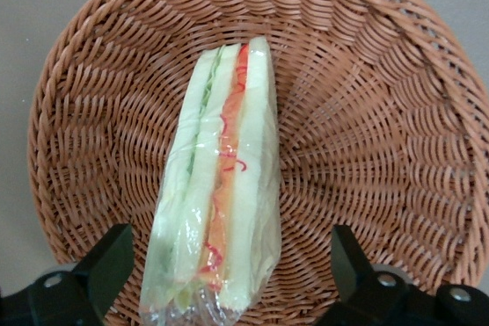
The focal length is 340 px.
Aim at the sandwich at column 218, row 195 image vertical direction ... up
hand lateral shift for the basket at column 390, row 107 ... right: 9.8 cm
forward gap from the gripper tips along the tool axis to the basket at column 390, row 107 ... 7.0 cm
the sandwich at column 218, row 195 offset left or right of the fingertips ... left: 0.7 cm
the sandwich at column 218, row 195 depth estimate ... 15.6 cm
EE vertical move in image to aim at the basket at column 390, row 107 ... up
